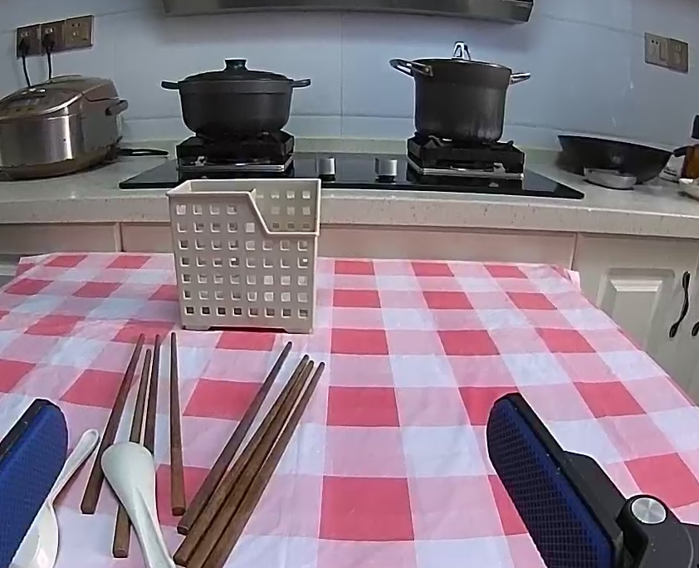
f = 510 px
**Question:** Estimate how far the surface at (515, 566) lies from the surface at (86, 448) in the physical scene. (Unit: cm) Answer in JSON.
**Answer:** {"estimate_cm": 29.7}

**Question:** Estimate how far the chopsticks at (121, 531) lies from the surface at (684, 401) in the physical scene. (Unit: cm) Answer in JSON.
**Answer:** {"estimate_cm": 47.5}

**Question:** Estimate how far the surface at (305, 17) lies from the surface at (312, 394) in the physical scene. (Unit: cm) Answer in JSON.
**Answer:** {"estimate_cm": 107.2}

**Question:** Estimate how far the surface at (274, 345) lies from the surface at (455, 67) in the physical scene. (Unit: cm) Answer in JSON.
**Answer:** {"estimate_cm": 66.5}

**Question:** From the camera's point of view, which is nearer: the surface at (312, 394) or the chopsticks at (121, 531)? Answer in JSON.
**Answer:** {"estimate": "chopsticks at (121, 531)"}

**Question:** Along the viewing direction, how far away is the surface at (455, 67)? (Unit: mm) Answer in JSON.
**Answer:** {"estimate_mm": 888}

